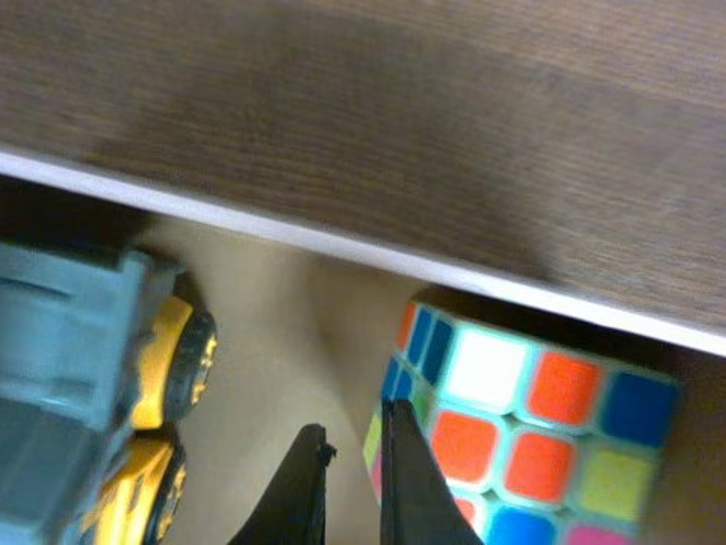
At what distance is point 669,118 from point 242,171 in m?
0.150

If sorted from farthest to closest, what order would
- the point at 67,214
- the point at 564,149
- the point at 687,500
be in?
the point at 564,149, the point at 67,214, the point at 687,500

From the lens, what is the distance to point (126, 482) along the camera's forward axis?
0.117 metres

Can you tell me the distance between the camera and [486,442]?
0.383ft

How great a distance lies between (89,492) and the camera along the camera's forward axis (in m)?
0.102

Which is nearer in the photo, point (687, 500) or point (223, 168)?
point (687, 500)

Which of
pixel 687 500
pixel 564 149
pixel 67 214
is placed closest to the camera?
pixel 687 500

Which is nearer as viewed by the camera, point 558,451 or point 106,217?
point 558,451

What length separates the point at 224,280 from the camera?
163 mm

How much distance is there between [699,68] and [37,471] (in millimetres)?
232

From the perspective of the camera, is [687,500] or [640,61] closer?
[687,500]

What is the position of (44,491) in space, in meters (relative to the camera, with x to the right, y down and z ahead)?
(-0.064, 0.044, 0.093)

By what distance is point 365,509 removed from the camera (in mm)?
173

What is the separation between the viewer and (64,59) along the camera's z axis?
0.508 ft

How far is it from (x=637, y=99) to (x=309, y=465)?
0.564ft

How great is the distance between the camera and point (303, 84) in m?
0.164

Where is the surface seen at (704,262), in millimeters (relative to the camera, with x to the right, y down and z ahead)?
(121, -4, 183)

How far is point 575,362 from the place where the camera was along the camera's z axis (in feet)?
0.388

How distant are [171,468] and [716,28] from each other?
234 millimetres

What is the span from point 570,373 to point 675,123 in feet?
0.377

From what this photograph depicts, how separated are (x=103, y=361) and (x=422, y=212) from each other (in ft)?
0.359

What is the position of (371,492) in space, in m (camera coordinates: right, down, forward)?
(0.003, 0.077, 0.173)

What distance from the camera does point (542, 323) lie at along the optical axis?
177 mm
